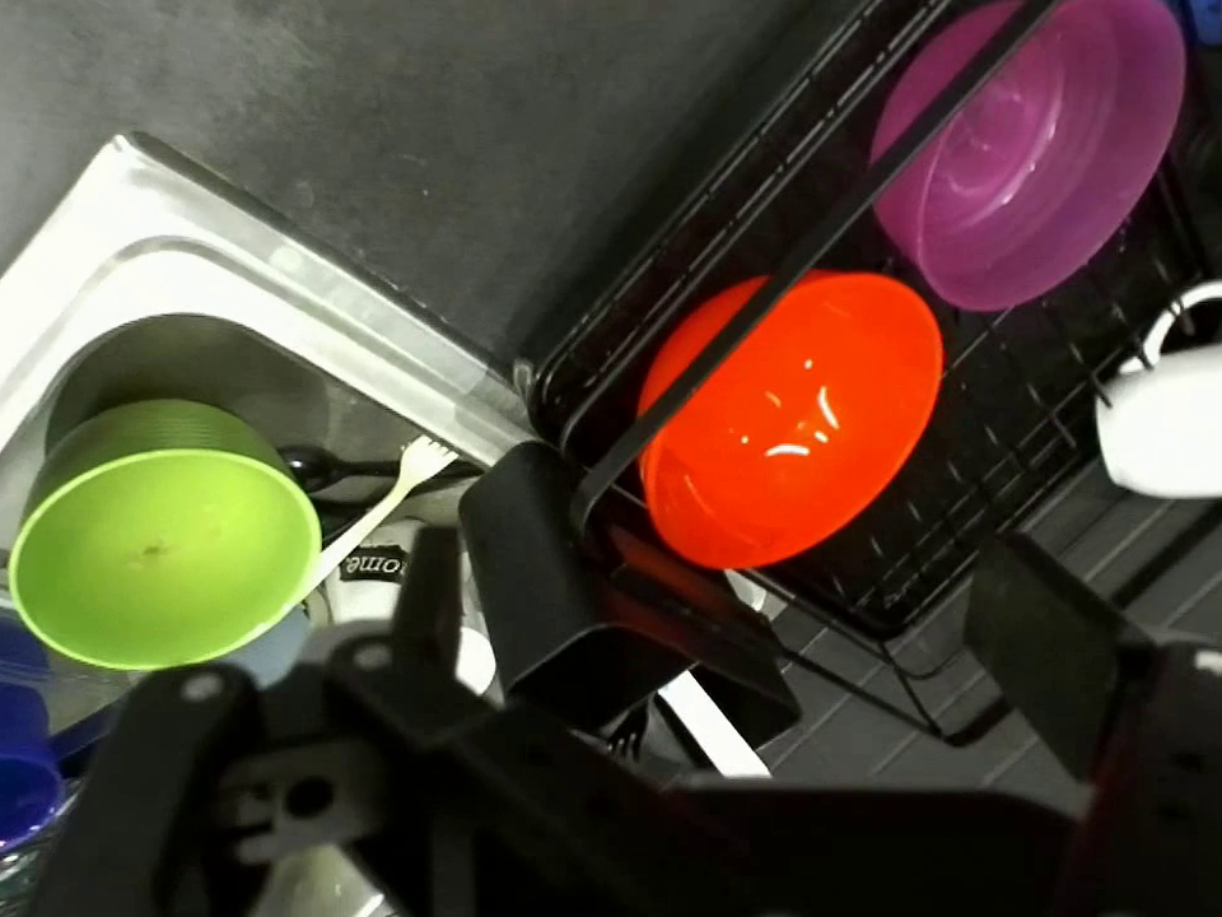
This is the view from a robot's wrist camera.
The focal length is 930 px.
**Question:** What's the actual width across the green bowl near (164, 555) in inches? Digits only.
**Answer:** 5.7

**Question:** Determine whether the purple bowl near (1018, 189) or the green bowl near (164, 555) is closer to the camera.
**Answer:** purple bowl

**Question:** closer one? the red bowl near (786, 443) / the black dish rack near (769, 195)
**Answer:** black dish rack

